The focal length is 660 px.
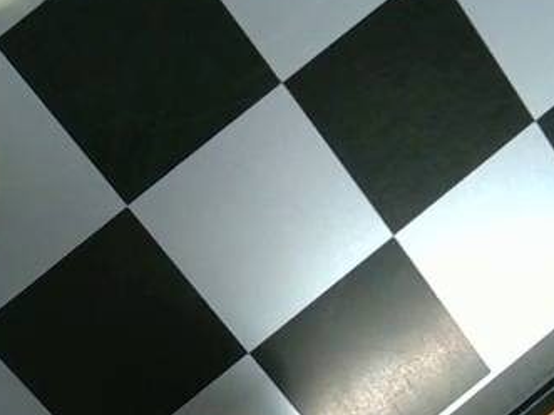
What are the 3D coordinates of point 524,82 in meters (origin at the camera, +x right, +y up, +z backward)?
(0.042, 0.021, -0.115)

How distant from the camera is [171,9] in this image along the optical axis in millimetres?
103

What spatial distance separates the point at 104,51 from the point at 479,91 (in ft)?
0.20

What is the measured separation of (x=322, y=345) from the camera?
11.1 cm

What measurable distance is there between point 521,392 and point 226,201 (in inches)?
2.53

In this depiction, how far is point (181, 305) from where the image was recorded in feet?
0.35

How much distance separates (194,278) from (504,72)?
0.06 meters

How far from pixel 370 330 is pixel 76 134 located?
0.06 m

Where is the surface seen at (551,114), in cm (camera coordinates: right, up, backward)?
(4.7, 1.6, -11.7)

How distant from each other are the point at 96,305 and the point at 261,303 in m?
0.03

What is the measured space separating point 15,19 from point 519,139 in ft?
0.28

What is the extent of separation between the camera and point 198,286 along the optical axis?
10.6 centimetres

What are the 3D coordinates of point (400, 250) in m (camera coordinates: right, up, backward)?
(0.021, -0.007, -0.113)

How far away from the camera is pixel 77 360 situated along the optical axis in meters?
0.10

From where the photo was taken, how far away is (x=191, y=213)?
105 mm

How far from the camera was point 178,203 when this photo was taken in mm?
105

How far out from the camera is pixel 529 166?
11.6 centimetres

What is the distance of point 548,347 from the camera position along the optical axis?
119 mm
